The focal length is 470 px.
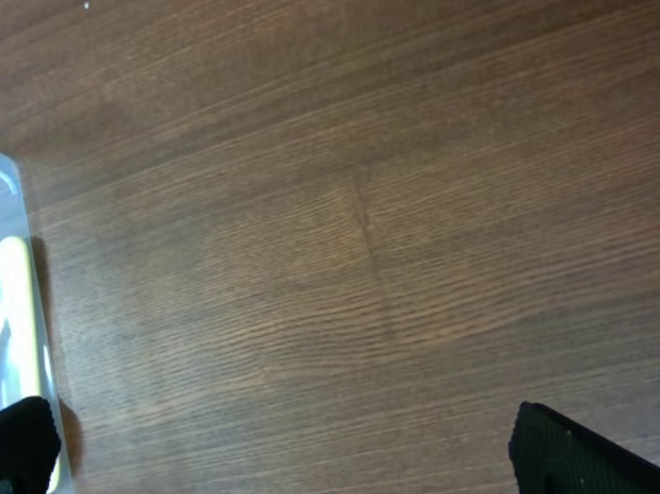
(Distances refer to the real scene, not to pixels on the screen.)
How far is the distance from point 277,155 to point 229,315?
0.318ft

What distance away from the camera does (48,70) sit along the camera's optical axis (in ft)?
0.995

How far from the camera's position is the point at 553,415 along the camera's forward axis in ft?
0.290

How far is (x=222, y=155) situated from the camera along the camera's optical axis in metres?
0.279

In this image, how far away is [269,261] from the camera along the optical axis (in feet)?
0.877

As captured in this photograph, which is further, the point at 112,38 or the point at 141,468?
the point at 112,38

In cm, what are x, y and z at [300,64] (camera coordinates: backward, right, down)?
(-28.0, -1.8, -10.9)

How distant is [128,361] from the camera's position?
0.885ft

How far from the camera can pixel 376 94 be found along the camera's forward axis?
0.892 ft

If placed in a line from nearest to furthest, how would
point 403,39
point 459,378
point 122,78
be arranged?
point 459,378 < point 403,39 < point 122,78

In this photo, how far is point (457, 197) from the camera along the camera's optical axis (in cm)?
25.9

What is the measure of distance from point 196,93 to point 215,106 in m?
0.016

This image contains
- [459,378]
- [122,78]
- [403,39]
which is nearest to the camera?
[459,378]

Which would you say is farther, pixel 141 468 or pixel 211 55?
pixel 211 55

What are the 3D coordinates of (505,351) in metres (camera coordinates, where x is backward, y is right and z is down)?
(-0.246, 0.088, 0.053)

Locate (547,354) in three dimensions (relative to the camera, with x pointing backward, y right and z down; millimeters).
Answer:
(-243, 107, 53)

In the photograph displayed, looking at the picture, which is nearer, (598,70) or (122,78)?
(598,70)

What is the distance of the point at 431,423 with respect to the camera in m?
0.246

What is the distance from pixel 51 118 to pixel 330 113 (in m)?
0.188

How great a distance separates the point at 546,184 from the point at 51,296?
0.969ft

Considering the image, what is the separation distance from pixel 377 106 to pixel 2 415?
0.239 meters

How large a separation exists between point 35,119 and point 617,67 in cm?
34.9

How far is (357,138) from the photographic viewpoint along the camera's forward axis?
27.0 centimetres
